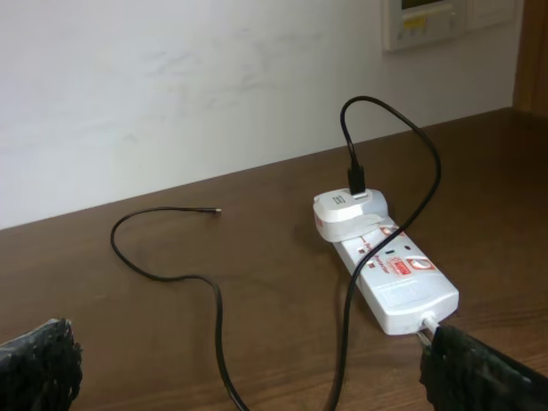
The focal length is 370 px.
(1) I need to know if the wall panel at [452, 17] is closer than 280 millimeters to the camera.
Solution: no
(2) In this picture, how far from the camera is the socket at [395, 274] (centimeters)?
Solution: 31.9
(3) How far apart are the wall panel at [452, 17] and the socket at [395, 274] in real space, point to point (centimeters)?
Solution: 46.4
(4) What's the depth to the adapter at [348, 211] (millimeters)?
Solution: 362
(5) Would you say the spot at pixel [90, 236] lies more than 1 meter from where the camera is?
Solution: no
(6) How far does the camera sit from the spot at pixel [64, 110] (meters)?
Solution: 0.527
